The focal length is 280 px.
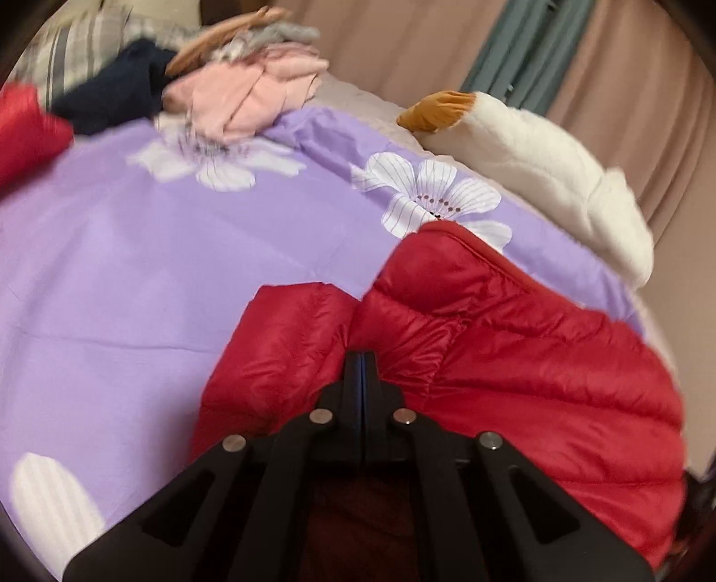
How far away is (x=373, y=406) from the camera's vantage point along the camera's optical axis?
8.1cm

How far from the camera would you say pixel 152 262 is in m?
0.130

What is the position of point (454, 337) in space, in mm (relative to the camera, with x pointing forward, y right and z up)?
(132, 48, -23)

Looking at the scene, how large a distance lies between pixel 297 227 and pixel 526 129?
42.0 cm

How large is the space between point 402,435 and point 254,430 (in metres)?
0.054

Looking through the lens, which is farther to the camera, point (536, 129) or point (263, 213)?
point (536, 129)

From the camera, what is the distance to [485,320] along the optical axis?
133 mm

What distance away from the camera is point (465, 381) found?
0.116 metres

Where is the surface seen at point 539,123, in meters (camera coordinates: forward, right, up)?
(0.347, 0.324, 0.300)

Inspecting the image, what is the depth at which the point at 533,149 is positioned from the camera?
13.41 inches

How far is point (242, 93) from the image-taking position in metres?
0.287

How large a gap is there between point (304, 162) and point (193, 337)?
0.278 meters

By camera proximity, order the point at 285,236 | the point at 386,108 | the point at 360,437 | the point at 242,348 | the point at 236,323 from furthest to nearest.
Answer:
the point at 386,108 > the point at 285,236 > the point at 236,323 > the point at 242,348 > the point at 360,437

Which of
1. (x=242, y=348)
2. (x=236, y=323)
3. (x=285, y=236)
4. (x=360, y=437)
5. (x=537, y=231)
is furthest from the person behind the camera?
(x=537, y=231)

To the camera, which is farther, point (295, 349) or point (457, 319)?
point (457, 319)

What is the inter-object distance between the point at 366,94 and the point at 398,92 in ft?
0.631

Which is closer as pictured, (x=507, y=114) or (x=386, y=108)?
(x=507, y=114)

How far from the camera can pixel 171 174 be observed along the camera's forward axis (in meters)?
0.200

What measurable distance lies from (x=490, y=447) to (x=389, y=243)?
0.201 metres

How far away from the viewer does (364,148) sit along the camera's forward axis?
0.341m

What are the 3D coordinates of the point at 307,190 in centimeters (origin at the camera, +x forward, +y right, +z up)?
(26.2, -5.0, 10.1)

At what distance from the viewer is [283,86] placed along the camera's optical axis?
1.074 ft

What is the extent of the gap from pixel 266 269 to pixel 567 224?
17.85 inches
